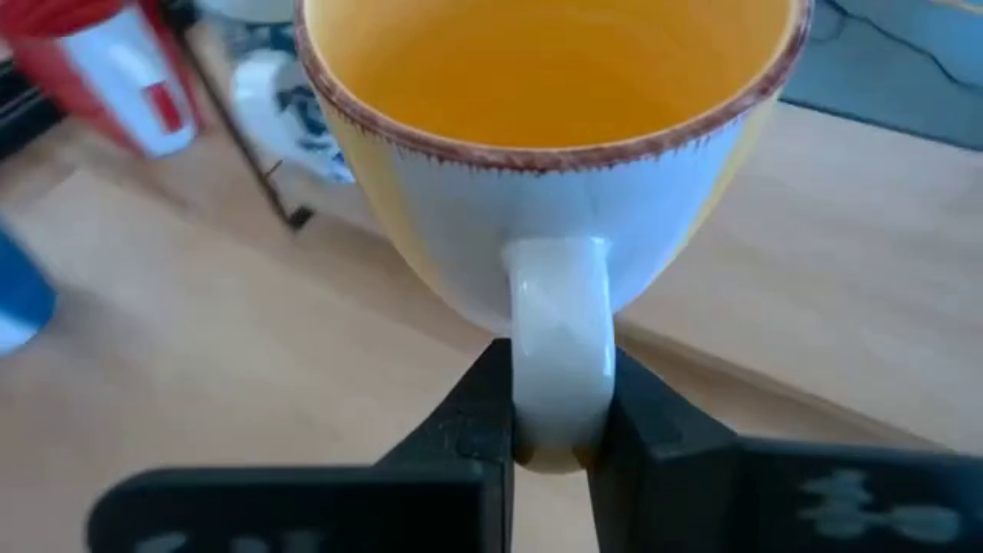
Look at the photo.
Someone behind the camera has a finger on the white handle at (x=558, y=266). Should I tell them to slide it left or right to reach the red mug at (x=94, y=46)?
Left.

Sorting items by how far they are from the camera, farthest first, does the red mug at (x=94, y=46) come after the white handle?
No.

In 'the white handle is ___ the camera than the blue mug at (x=25, y=289)', which phrase, farther from or closer to, would make the sentence wrong?
Farther from.

If the white handle slides left in the image, does the sideways gap between it and the blue mug at (x=25, y=289) get smaller?
Yes.

If someone viewed this photo upside down, would the white handle look higher than the red mug at (x=94, y=46) to them?
Yes.

